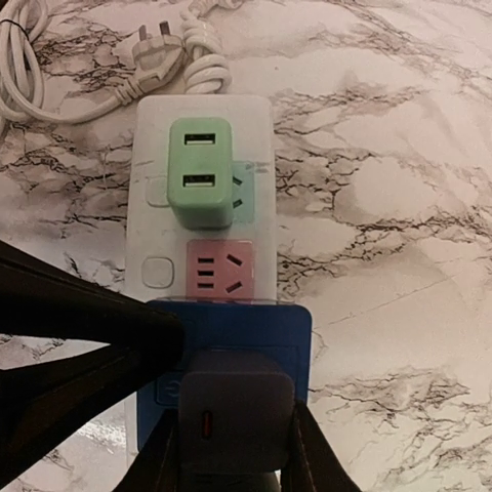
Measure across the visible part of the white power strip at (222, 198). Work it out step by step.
Physical size ≈ 7.6 cm
Endpoints: (129, 198), (275, 198)
Apparent size = 275 - 129 = 146 px
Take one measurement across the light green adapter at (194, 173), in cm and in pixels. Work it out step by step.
Physical size ≈ 2.5 cm
Endpoints: (168, 173), (232, 173)
Apparent size = 232 - 168 = 64 px
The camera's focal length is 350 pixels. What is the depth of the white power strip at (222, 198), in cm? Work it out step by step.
Distance = focal length * physical size / apparent size = 350 * 7.6 / 146 = 18.2 cm
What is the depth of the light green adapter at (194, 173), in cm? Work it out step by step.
Distance = focal length * physical size / apparent size = 350 * 2.5 / 64 = 13.7 cm
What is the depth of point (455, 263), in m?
0.207
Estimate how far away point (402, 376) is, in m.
0.197
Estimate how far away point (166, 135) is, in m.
0.186
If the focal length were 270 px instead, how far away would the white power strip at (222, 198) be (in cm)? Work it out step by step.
Distance = focal length * physical size / apparent size = 270 * 7.6 / 146 = 14.1 cm
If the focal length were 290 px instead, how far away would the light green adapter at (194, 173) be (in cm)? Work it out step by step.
Distance = focal length * physical size / apparent size = 290 * 2.5 / 64 = 11.3 cm
